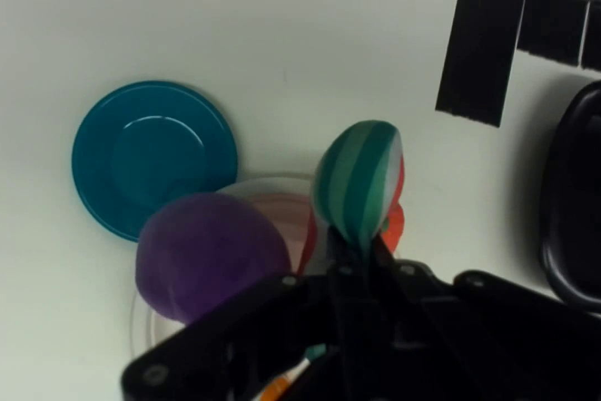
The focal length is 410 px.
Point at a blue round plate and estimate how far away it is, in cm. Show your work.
Position in the image: (139, 150)
Edge pixels: (78, 193), (217, 110)
Apparent span = √((217 − 78)² + (193 − 110)²) = 162 px
True span ≈ 9.8 cm
Depth = focal length × true span / apparent span = 410 × 9.8 / 162 = 24.8 cm
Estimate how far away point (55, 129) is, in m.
0.25
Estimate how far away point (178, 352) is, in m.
0.09
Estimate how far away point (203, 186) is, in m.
0.26
